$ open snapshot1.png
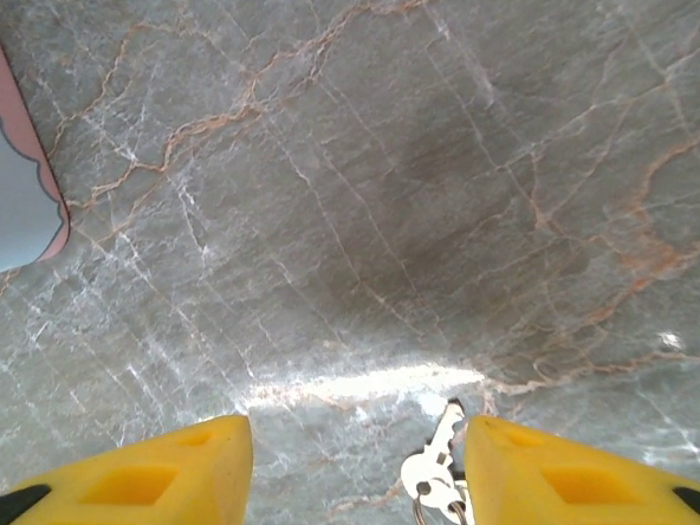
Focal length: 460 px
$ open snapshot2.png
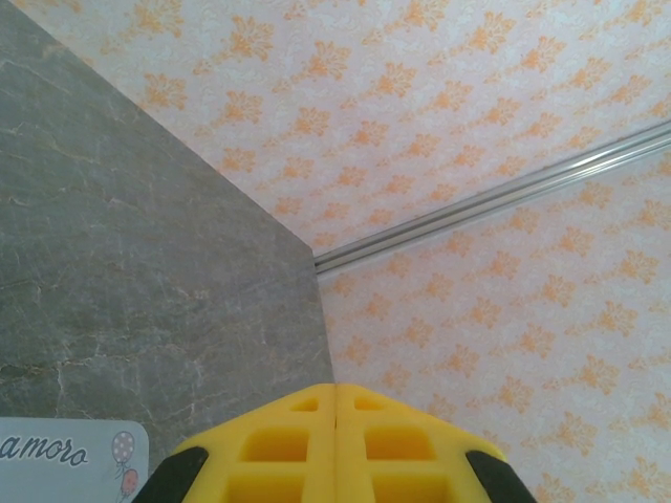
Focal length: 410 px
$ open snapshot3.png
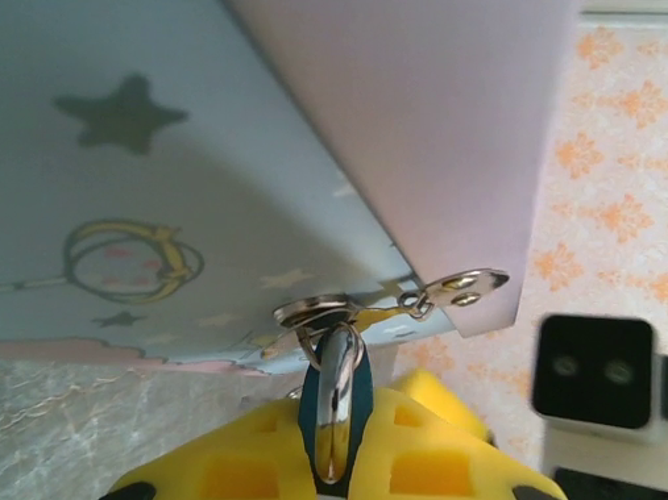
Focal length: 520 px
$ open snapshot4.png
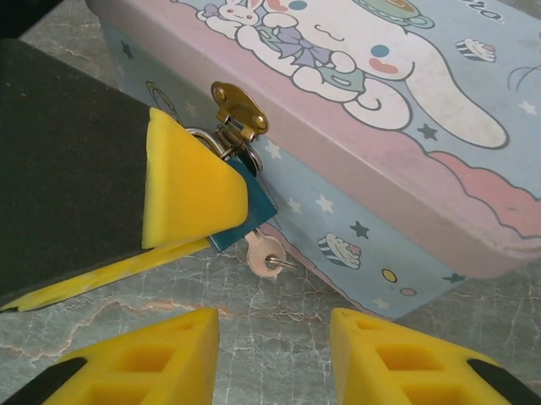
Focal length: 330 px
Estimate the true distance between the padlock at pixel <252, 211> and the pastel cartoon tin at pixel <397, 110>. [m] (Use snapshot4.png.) 0.053
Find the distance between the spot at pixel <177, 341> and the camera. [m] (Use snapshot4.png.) 0.071
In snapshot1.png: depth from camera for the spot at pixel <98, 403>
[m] 0.146
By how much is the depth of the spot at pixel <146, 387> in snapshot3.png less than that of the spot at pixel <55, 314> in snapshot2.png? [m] 0.109
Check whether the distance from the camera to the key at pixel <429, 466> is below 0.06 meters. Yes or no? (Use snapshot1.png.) no
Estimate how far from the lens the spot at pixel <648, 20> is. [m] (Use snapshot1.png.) 0.085
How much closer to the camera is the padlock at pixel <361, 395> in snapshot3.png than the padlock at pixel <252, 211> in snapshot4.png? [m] 0.027
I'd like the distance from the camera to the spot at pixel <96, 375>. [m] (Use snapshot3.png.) 0.173
